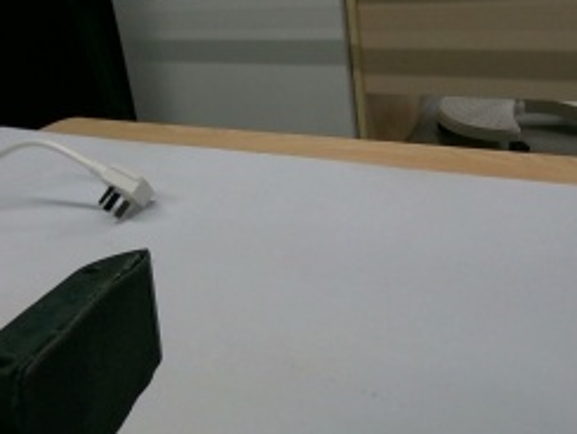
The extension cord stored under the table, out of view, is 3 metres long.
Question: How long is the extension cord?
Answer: 3 metres.

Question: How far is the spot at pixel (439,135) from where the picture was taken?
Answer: About 190cm

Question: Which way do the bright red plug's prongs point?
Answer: The plug is white, not red; its prongs point down and left.

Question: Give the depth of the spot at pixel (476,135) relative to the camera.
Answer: About 176cm

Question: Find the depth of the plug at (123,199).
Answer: About 44cm

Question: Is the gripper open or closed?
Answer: Can't tell; only one likely jaw is visible.

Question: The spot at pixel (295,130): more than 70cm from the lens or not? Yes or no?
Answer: Yes

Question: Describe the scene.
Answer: A pale tabletop with a wooden edge holds a light-coloured power plug and its cable. A dark green, fabric-like block, probably part of the gripper, juts in at the lower left. Behind the table are grey and brown panels and part of what looks like a chair.

